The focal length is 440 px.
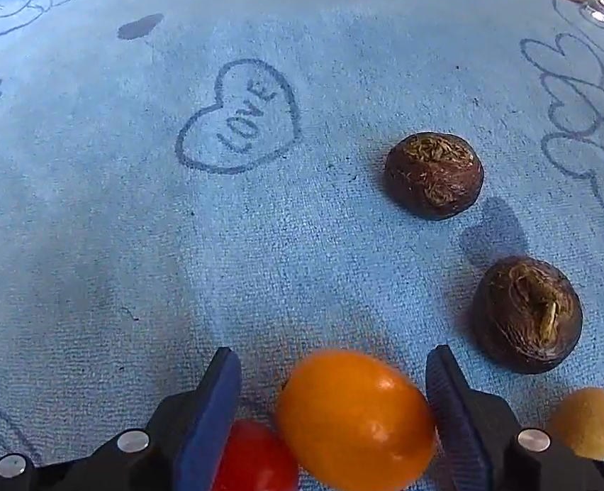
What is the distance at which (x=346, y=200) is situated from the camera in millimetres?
171

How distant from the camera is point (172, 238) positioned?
0.161 metres

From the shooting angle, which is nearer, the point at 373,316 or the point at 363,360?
the point at 363,360

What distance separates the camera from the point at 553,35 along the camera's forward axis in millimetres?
253

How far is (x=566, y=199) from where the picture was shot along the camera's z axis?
0.171 metres

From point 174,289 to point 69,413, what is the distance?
5.9 centimetres

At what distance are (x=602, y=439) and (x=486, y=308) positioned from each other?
58mm

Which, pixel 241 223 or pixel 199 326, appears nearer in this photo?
pixel 199 326

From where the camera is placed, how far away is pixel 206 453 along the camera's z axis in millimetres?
85

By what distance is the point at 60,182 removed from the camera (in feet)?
0.585

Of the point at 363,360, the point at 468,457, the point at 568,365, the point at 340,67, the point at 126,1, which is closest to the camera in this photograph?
the point at 468,457

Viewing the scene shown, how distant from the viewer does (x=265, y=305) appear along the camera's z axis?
14.7 cm

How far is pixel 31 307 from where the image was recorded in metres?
0.145

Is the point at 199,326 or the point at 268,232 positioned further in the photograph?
the point at 268,232

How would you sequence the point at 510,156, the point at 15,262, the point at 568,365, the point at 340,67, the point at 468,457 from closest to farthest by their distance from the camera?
the point at 468,457
the point at 568,365
the point at 15,262
the point at 510,156
the point at 340,67

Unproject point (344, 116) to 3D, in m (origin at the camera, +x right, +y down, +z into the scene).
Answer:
(0.019, -0.061, 0.199)

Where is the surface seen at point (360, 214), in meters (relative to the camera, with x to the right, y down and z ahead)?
(0.023, -0.012, 0.168)

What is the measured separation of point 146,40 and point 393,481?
26.3cm

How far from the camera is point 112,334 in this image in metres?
0.140

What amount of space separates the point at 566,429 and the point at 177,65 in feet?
0.803

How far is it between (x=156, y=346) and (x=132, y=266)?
3.4cm

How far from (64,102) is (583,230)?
27.0 centimetres

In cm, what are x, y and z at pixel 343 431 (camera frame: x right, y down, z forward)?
(0.9, 4.4, 9.7)
